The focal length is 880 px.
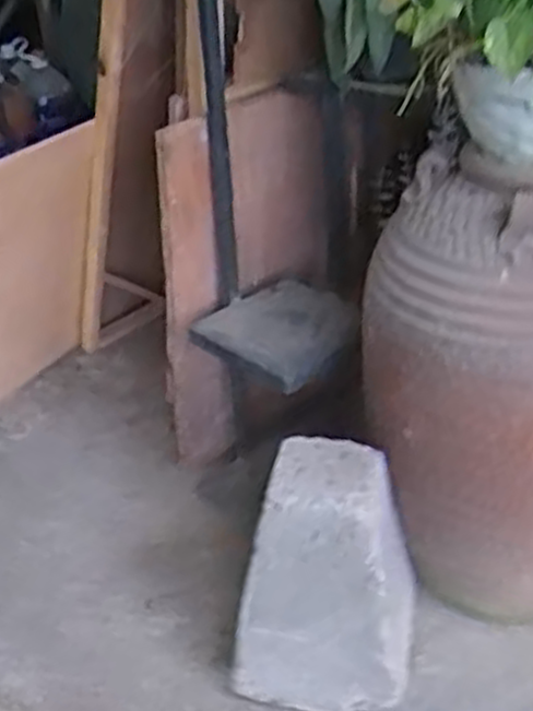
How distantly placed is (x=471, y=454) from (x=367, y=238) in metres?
0.519

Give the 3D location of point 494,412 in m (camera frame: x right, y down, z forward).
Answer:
(0.237, 0.059, 0.942)

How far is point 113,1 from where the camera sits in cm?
129.2

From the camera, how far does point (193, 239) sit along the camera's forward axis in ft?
4.138

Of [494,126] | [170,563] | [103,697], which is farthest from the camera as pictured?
[170,563]

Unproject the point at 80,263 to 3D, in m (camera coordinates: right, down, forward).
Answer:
(-0.359, -0.176, 1.663)

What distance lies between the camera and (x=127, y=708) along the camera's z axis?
3.654ft

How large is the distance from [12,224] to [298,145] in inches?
18.47

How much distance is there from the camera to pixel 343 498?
0.986 metres

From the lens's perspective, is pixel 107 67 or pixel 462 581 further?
pixel 107 67

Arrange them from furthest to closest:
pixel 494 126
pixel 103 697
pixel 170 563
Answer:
pixel 170 563 → pixel 103 697 → pixel 494 126

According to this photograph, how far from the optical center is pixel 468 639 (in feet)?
3.889

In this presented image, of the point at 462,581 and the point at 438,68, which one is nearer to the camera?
the point at 438,68

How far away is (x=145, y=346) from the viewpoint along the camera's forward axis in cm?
178.1

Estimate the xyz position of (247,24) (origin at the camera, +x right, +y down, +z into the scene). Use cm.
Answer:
(-3.0, -49.1, 130.2)

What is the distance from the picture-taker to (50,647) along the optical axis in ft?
3.934

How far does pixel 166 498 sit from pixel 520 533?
61.0 centimetres

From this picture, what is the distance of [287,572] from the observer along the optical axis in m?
0.984

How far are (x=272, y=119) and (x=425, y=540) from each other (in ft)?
2.123

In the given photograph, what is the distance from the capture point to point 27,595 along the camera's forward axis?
1.277 metres

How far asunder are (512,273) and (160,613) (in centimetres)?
68.2

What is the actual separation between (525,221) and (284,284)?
511mm

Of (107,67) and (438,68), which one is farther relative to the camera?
(107,67)
